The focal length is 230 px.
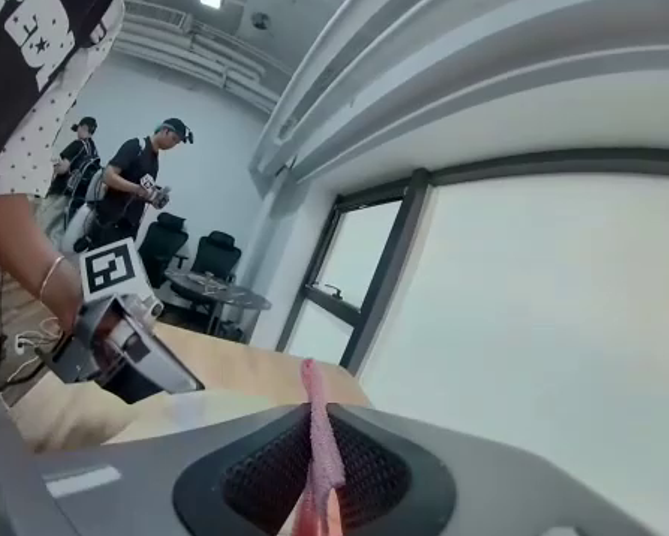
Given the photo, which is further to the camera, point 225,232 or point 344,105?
point 225,232

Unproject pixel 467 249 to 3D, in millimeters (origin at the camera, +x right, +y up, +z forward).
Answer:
(561, 88, 896)

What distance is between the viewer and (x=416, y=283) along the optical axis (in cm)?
106.1

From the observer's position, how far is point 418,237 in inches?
44.68

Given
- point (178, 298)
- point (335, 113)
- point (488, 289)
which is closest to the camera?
point (488, 289)

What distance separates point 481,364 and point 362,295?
74.7 centimetres

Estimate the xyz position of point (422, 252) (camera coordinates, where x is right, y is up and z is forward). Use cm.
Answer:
(43.9, 8.3, 110.3)

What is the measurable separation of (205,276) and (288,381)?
129.0 cm

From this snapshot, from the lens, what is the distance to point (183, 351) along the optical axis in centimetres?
43.3

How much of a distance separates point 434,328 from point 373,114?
45.15 inches

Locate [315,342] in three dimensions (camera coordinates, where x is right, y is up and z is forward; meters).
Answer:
(-0.134, -0.517, 1.517)

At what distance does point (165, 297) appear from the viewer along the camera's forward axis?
2060mm

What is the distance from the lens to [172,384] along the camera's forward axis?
16.5 cm

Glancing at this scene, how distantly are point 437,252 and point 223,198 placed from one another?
7.508 ft

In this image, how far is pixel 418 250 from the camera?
1117mm

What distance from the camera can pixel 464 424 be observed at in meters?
0.612

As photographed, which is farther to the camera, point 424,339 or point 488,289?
point 424,339

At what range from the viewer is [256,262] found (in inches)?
91.46

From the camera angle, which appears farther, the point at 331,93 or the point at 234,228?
the point at 234,228

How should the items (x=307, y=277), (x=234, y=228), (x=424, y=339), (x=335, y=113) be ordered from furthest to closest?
1. (x=234, y=228)
2. (x=307, y=277)
3. (x=335, y=113)
4. (x=424, y=339)

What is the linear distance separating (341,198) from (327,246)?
1.405 feet

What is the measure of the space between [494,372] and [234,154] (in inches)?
114.27

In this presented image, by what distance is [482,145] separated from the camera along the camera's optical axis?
0.798 metres
